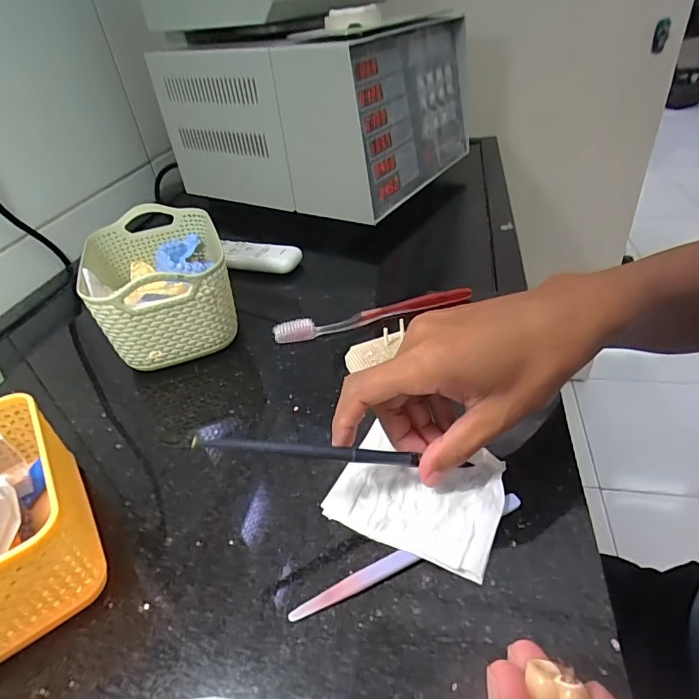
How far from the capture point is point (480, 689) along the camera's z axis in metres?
0.201

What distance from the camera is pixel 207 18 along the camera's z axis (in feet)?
2.114

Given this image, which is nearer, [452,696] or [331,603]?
[452,696]

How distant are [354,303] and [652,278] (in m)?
0.273

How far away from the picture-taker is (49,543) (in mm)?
217

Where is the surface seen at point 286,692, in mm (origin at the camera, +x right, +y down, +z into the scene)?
(-29, 156, 208)

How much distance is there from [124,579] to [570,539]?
0.246 m

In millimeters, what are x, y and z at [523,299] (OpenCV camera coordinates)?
(94, -27, 249)

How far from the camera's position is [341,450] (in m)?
0.255

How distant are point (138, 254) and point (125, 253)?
0.012 meters

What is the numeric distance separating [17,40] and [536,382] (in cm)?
101.1

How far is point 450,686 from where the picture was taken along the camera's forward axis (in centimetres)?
20.4

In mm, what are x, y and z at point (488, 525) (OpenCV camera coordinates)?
(76, 96, 252)

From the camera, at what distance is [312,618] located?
231mm

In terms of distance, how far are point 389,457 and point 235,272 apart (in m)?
0.390

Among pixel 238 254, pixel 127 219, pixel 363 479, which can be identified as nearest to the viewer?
pixel 363 479

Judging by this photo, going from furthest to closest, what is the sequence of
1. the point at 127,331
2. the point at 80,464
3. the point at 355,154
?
the point at 355,154, the point at 127,331, the point at 80,464

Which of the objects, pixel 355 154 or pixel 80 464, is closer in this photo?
pixel 80 464

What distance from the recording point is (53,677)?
22.2cm

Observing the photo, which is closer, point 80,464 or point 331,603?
point 331,603

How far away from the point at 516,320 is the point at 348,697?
193mm

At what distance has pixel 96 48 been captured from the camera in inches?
29.25

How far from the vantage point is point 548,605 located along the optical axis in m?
0.225
